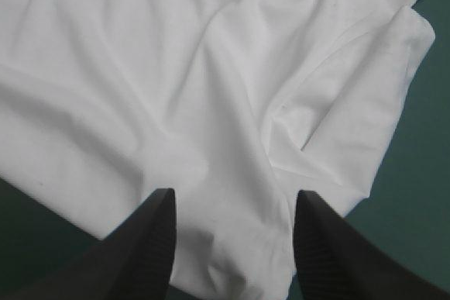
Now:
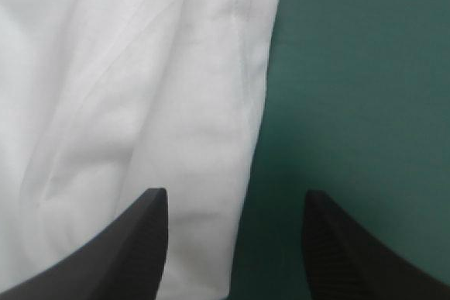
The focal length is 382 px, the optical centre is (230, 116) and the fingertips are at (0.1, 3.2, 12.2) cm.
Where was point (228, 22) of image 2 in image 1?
[406, 49]
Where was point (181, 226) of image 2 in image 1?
[351, 151]
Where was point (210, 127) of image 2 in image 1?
[382, 100]
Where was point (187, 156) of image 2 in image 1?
[366, 112]
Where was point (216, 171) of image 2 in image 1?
[380, 124]
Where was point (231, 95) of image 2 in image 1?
[397, 87]
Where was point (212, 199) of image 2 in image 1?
[374, 140]
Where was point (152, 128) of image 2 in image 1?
[353, 90]
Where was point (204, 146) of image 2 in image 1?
[376, 109]
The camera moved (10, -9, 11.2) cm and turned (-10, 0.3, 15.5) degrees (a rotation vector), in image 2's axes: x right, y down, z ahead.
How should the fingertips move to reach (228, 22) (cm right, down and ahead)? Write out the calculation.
Match in image 1: (406, 49)
Lens distortion: small
Without the rotation = (406, 49) rotated by (10, -0.3, -15.5) degrees = (379, -70)
Disparity in x = 379 - 228 = 151 px
Pixels from centre = 379 - 230 = 149 px
Depth = (focal length * move right - pixels from centre * move ahead) / disparity = (382 * 10 - 149 * 11.2) / 151 = (3820 - 1668.8) / 151 = 2151.2 / 151 = 14.2 cm
Right of the camera = (x - centre x) * depth / focal length = (228 - 230) * 14.2 / 382 = -0.1 cm
Down from the camera = (y - centre y) * depth / focal length = (22 - 116) * 14.2 / 382 = -3.5 cm
Offset = (right, down, depth) - fingertips = (-0.1, -3.5, 14.2) - (0.1, 3.2, 12.2) = (-0.2, -6.7, 2.0) cm
Is that point where the fingertips would close? no
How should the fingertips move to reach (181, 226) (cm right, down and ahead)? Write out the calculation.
Match in image 1: (351, 151)
Lens distortion: small
Without the rotation = (351, 151) rotated by (10, -0.3, -15.5) degrees = (346, 51)
Disparity in y = 51 - 226 = -175 px
Pixels from centre = 51 - 116 = -65 px
Depth = (focal length * move down - pixels from centre * move ahead) / disparity = (382 * (-9) - (-65) * 11.2) / (-175) = (-3438 - (-728)) / (-175) = -2710 / (-175) = 15.5 cm
Right of the camera = (x - centre x) * depth / focal length = (181 - 230) * 15.5 / 382 = -2.0 cm
Down from the camera = (y - centre y) * depth / focal length = (226 - 116) * 15.5 / 382 = 4.5 cm
Offset = (right, down, depth) - fingertips = (-2.0, 4.5, 15.5) - (0.1, 3.2, 12.2) = (-2.1, 1.3, 3.3) cm
Is that point where the fingertips would close? no
